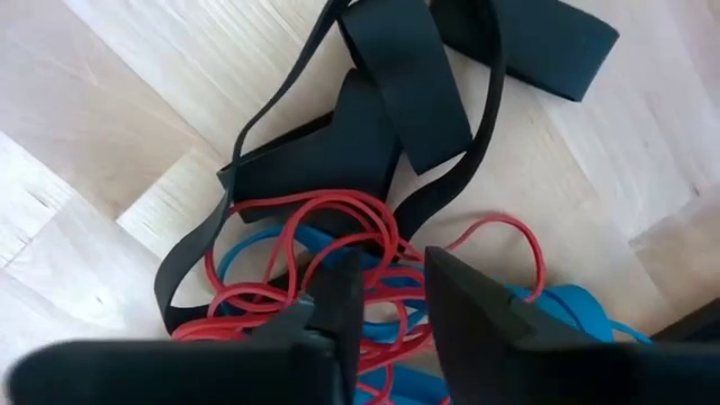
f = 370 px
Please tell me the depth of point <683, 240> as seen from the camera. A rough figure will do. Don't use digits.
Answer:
One hundred forty-five millimetres.
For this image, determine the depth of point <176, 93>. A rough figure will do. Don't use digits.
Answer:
One hundred twenty millimetres.
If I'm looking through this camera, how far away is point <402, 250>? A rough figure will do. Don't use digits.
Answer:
One hundred twenty-four millimetres.
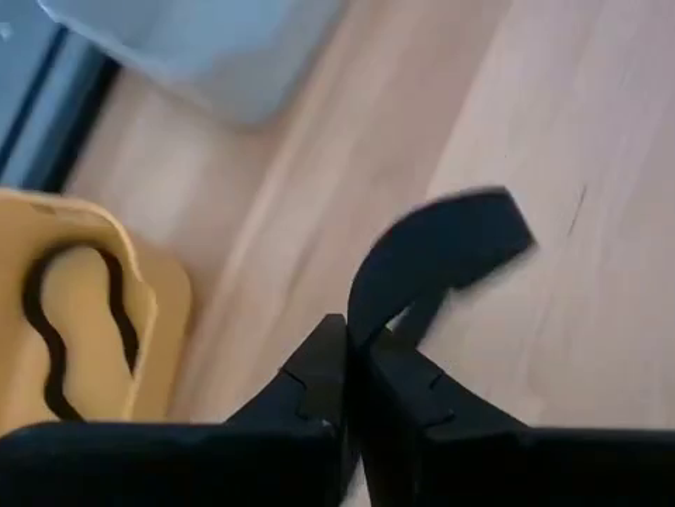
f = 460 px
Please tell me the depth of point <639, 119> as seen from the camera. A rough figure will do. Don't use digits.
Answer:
Two hundred thirty-six millimetres.
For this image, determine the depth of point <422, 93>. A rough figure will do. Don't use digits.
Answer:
Two hundred sixty-four millimetres.
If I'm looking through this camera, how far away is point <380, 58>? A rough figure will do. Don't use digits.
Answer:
Two hundred seventy-five millimetres.
